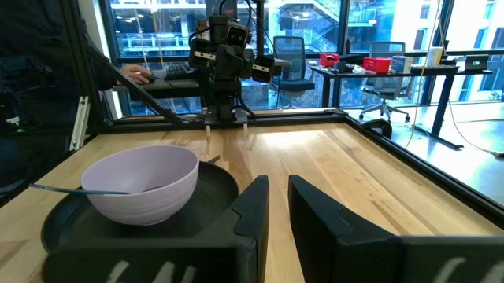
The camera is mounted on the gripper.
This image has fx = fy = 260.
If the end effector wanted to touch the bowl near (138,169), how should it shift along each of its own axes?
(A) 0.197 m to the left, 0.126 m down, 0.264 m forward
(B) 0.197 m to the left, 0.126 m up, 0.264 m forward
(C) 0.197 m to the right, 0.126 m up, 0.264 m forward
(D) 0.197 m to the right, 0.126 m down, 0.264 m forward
(A) 0.197 m to the left, 0.126 m down, 0.264 m forward
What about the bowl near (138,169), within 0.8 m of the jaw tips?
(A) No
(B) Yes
(B) Yes
